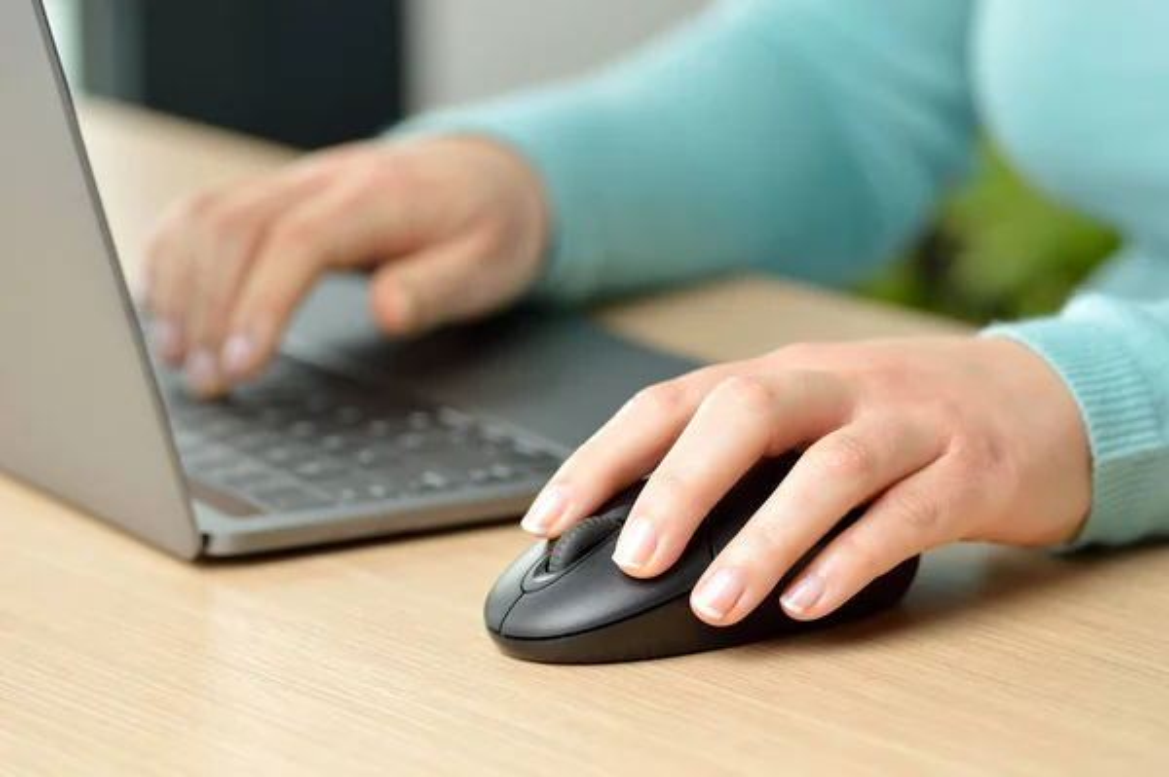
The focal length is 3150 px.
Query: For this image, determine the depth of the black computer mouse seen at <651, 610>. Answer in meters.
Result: About 0.703 m.
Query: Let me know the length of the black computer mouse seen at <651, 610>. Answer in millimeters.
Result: About 98 mm.
